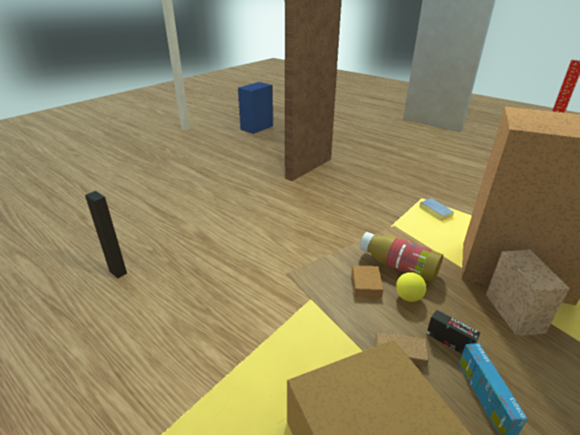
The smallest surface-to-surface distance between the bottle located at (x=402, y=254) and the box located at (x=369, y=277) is 1.3 cm.
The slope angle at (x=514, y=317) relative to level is 90 degrees.
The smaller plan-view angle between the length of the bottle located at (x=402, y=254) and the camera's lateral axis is 35 degrees.
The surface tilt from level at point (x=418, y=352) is 0 degrees.
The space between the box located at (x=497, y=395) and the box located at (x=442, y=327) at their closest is 0.6 cm.
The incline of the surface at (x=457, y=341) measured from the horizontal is 90 degrees.
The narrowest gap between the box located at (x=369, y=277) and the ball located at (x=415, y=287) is 1.8 cm.
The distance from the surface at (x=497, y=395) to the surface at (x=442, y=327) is 9.8 cm.
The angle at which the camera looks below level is 33 degrees.
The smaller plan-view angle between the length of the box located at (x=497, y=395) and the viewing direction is 7 degrees.
